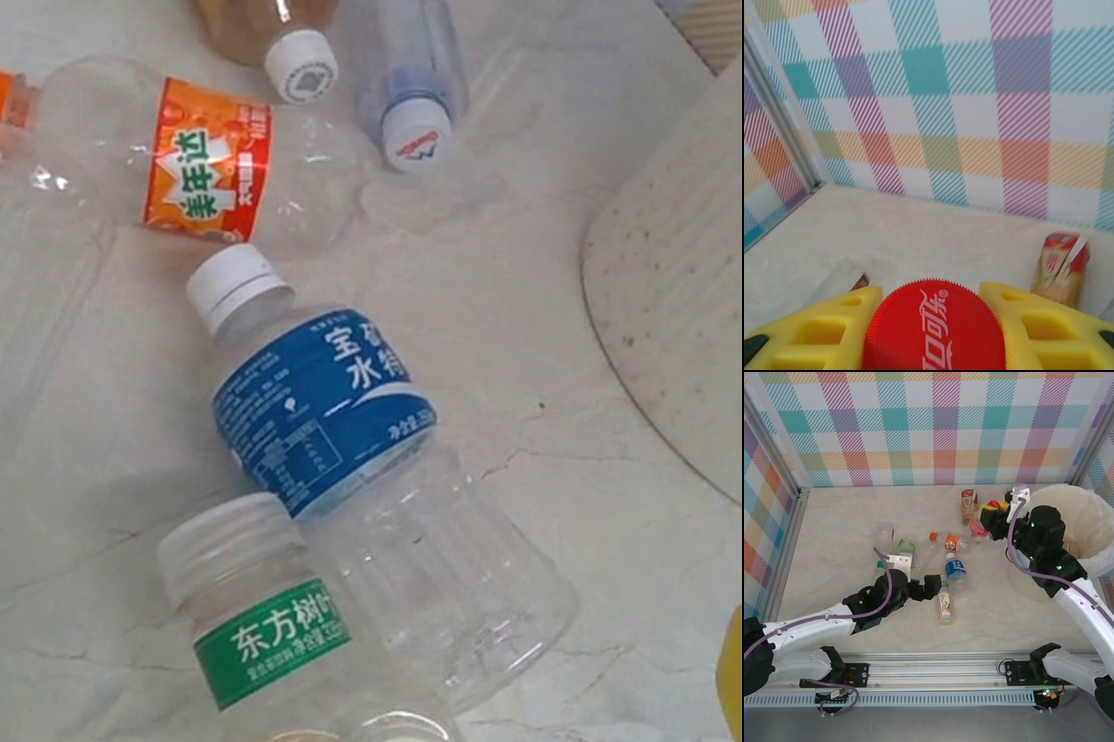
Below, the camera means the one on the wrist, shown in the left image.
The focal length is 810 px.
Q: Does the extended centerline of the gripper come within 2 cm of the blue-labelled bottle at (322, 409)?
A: no
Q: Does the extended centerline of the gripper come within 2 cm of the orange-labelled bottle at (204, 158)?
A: no
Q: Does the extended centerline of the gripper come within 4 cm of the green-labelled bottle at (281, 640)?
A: no
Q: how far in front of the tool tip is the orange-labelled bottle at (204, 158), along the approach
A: around 21.7 cm
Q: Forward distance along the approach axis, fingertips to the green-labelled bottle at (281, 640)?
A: around 8.2 cm
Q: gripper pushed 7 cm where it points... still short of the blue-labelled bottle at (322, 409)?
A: yes
